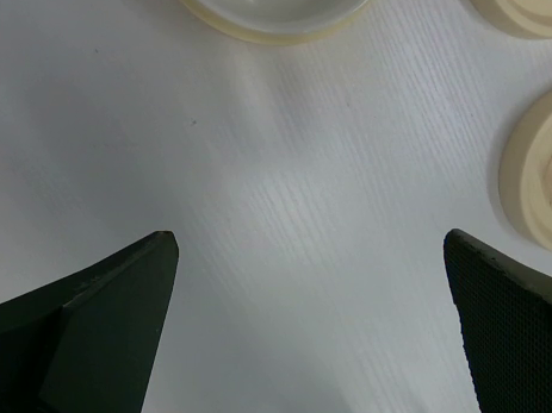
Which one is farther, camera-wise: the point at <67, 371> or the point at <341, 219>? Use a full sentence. Of the point at <67, 371> and the point at <341, 219>, the camera is farther from the point at <341, 219>.
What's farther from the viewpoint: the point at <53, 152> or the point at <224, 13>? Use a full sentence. Between the point at <224, 13> and the point at <53, 152>, the one that lies farther from the camera is the point at <53, 152>.
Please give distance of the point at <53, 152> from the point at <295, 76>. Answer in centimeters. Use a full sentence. The segment joining the point at <53, 152> and the point at <295, 76> has a length of 13.3 cm.
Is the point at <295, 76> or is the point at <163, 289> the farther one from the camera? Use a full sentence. In this photo, of the point at <295, 76> and the point at <163, 289>, the more distant one is the point at <295, 76>.
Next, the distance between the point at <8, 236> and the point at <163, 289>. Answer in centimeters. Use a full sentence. Taking depth into account, the point at <8, 236> and the point at <163, 289> are 15.7 cm apart.
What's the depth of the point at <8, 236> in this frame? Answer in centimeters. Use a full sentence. Measured from the camera, the point at <8, 236> is 25.4 cm away.
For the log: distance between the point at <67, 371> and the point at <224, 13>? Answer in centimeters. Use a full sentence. From the point at <67, 371> to the point at <224, 13> it is 14.8 cm.
